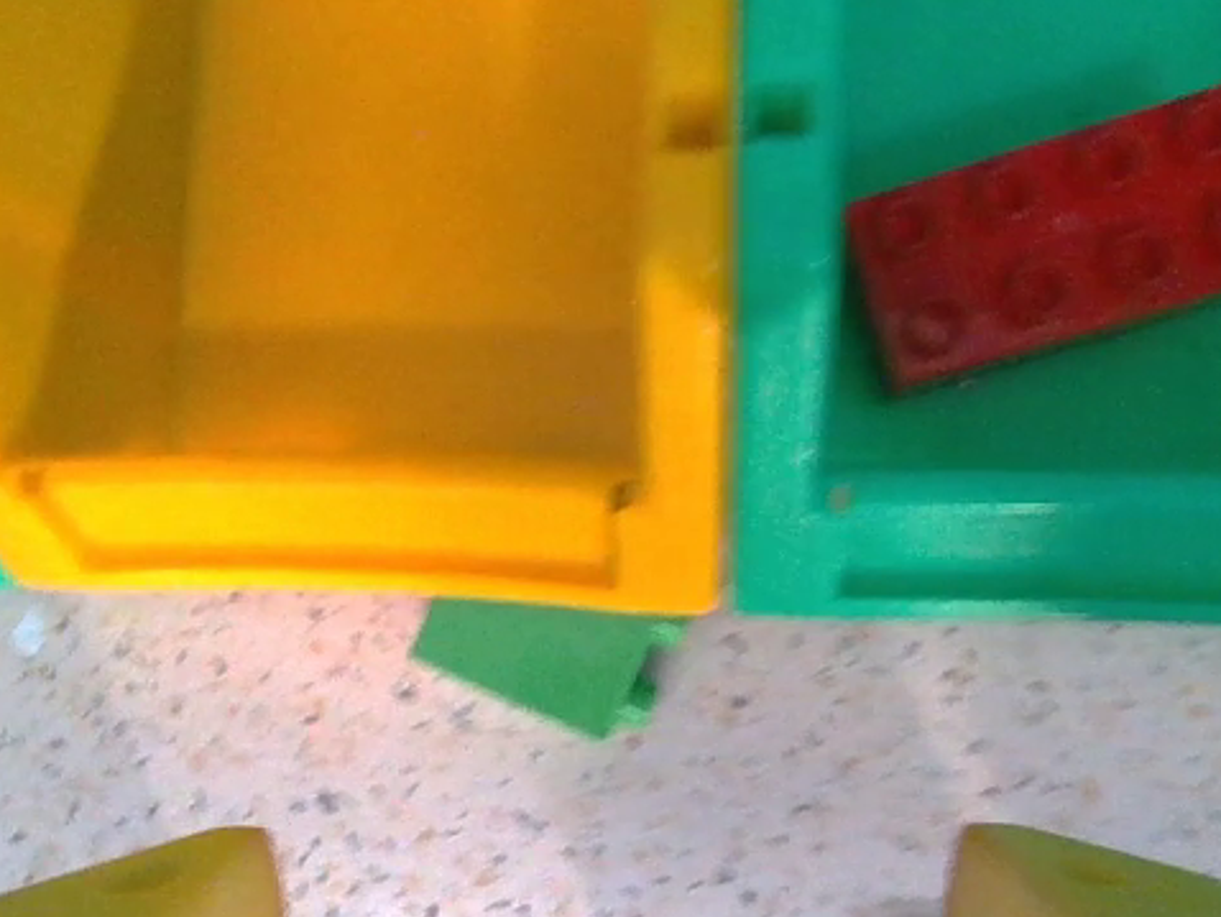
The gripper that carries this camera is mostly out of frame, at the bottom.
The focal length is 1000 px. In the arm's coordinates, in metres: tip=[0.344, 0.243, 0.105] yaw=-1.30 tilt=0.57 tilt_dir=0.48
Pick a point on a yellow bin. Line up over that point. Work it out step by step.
Yellow bin: pixel (251, 231)
Spot straight below the gripper: (680, 745)
Error right in the picture ≈ -0.082 m
Error up in the picture ≈ 0.101 m
Picture right, in the arm's axes = (cos(yaw), sin(yaw)) = (cos(-1.30), sin(-1.30)) = (0.267, -0.964)
Picture up, in the arm's axes = (-sin(yaw), cos(yaw)) = (0.964, 0.267)
Move = error right × picture right + error up × picture up = -0.082 × (0.267, -0.964) + 0.101 × (0.964, 0.267) = (0.075, 0.106) m
New position = tip + move = (0.344, 0.243) + (0.075, 0.106) = (0.419, 0.349) m
Length of the move = √(0.075² + 0.106²) = 0.130 m
Lined up before the move (within 0.02 m)? 0.130 ≥ 0.02, so no
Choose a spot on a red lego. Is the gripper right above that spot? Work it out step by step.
Red lego: pixel (1132, 218)
Spot straight below the gripper: (680, 745)
Error right in the picture ≈ 0.075 m
Error up in the picture ≈ 0.086 m
Picture right, in the arm's axes = (cos(yaw), sin(yaw)) = (cos(-1.30), sin(-1.30)) = (0.267, -0.964)
Picture up, in the arm's axes = (-sin(yaw), cos(yaw)) = (0.964, 0.267)
Move = error right × picture right + error up × picture up = 0.075 × (0.267, -0.964) + 0.086 × (0.964, 0.267) = (0.103, -0.049) m
New position = tip + move = (0.344, 0.243) + (0.103, -0.049) = (0.447, 0.194) m
Length of the move = √(0.103² + (-0.049)²) = 0.114 m
Lined up (within 0.02 m)? 0.114 ≥ 0.02, so no
